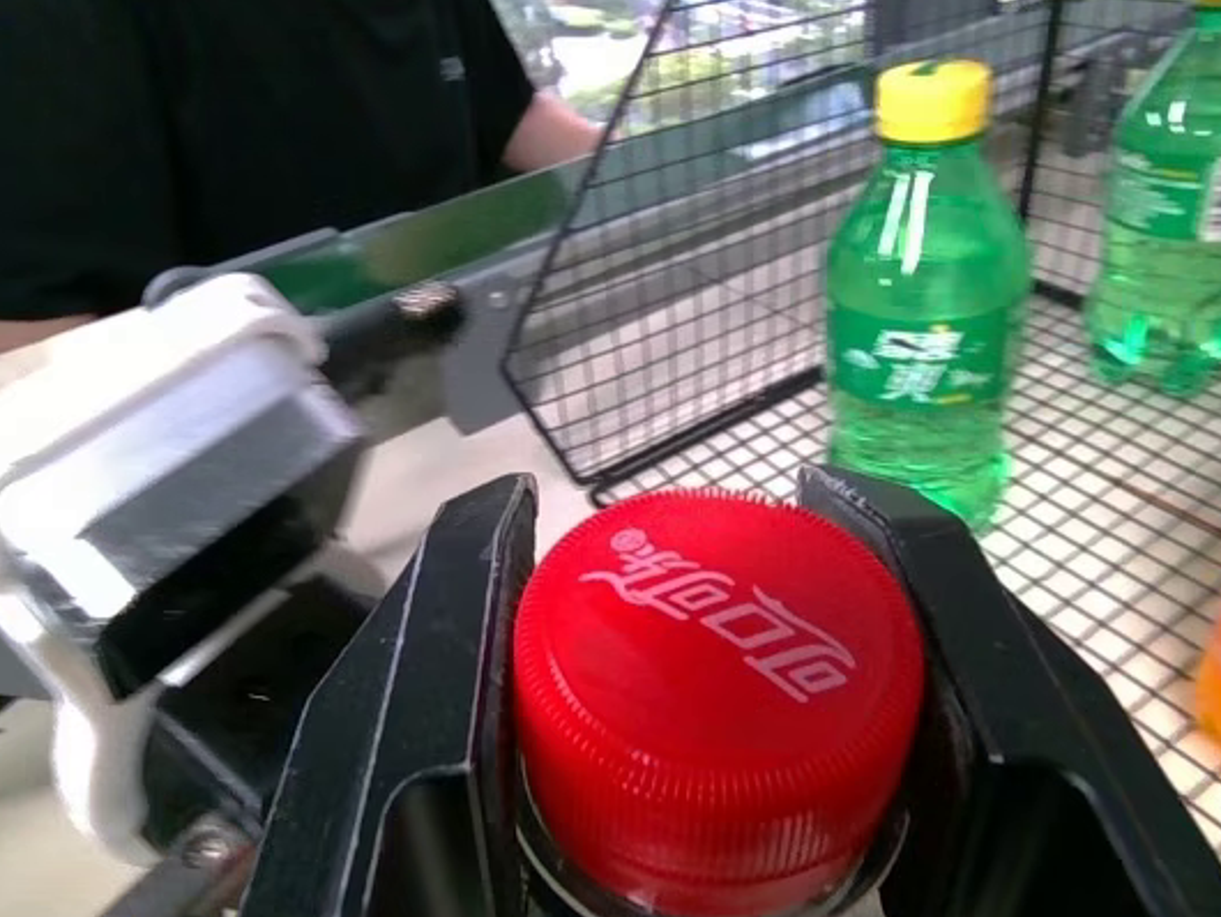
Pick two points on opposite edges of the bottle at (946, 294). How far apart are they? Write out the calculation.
Actual span ≈ 5.6 cm
Edges: (828, 294), (1028, 294)
Apparent span = 1028 − 828 = 200 px
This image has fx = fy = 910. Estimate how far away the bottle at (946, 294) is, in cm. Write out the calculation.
Depth = focal length × actual span ÷ apparent span = 910 × 5.6 ÷ 200 = 25.5 cm
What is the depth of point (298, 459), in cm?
11.0
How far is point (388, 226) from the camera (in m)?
0.43
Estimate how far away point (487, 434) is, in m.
0.41
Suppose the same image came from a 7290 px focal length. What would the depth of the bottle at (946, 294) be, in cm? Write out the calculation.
Depth = focal length × actual span ÷ apparent span = 7290 × 5.6 ÷ 200 = 204.1 cm
